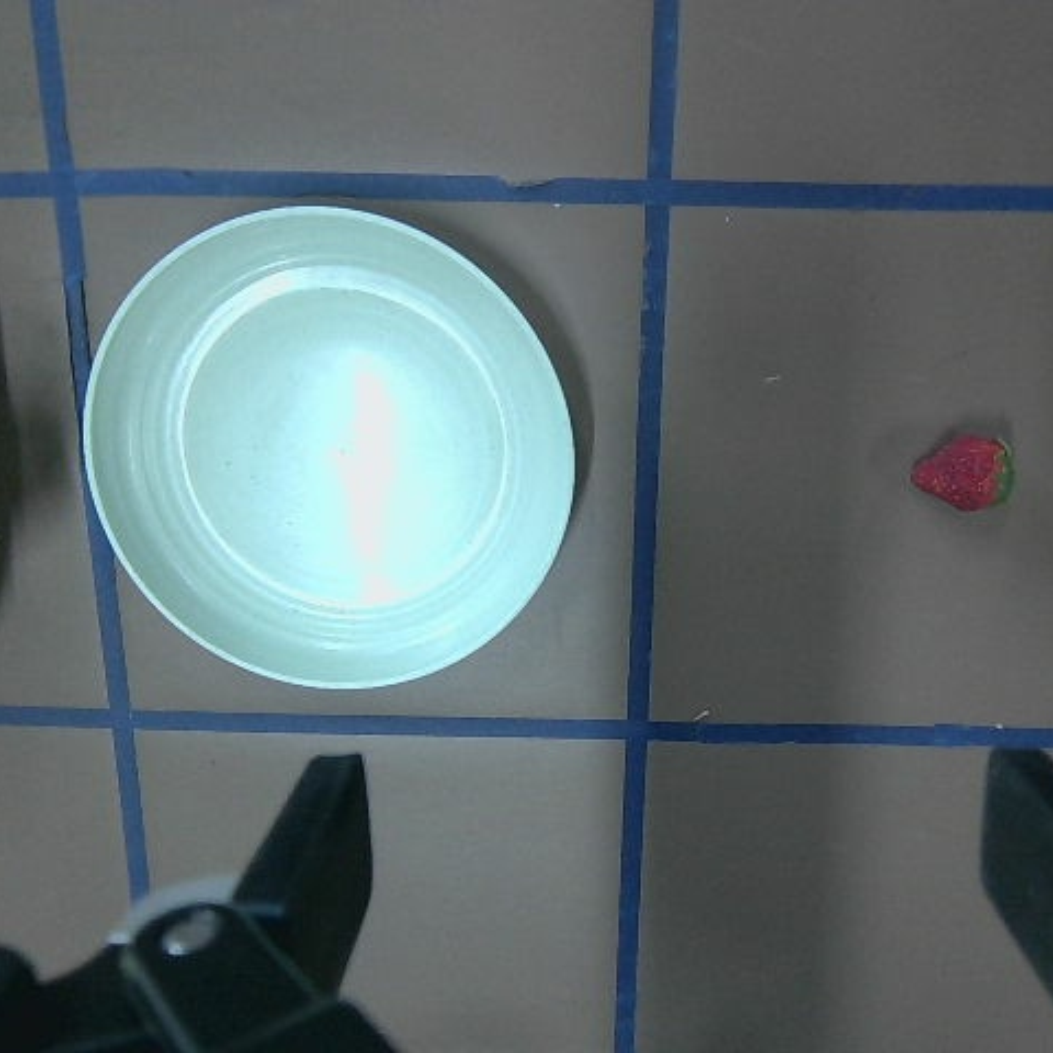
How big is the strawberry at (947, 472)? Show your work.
Real size ≈ 4.0 cm
Edge pixels: (911, 472), (1012, 472)
Apparent size = 1012 - 911 = 101 px
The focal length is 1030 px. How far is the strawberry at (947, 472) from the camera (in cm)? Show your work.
Distance from the camera = focal length × real size / apparent size = 1030 × 4.0 / 101 = 40.8 cm
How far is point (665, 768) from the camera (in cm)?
47.6
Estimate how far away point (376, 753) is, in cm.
47.5
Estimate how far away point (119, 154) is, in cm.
40.5
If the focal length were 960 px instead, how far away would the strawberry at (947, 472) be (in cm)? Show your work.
Distance from the camera = focal length × real size / apparent size = 960 × 4.0 / 101 = 38.0 cm
